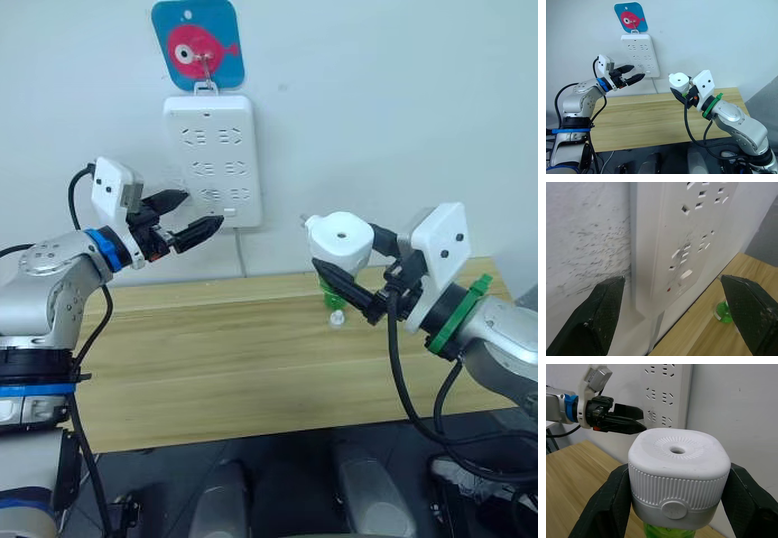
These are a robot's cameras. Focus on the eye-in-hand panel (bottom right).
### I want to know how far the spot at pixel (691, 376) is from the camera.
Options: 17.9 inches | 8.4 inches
8.4 inches

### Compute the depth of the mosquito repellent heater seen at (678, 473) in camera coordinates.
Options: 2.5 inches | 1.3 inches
2.5 inches

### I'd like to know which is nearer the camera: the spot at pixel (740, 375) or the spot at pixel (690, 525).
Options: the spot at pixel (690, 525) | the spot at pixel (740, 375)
the spot at pixel (690, 525)

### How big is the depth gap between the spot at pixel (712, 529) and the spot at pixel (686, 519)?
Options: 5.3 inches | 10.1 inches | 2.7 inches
10.1 inches

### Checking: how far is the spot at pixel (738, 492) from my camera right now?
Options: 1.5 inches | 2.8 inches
2.8 inches

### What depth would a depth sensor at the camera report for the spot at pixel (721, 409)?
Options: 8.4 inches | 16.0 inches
8.4 inches

